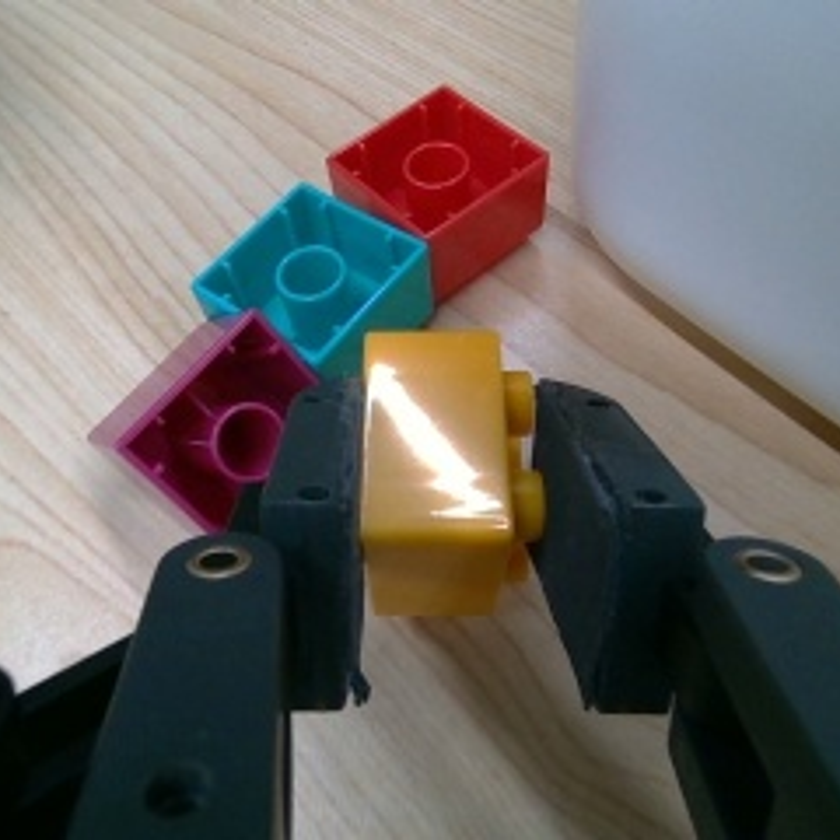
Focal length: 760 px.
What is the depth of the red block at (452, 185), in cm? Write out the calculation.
Actual size ≈ 3.7 cm
Edges: (390, 119), (512, 249)
Size in the image = √((512 − 390)² + (249 − 119)²) = 178 px
Depth = focal length × actual size / size in the image = 760 × 3.7 / 178 = 15.8 cm
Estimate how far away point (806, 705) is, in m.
0.05
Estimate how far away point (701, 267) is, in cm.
12.5
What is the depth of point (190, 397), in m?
0.12
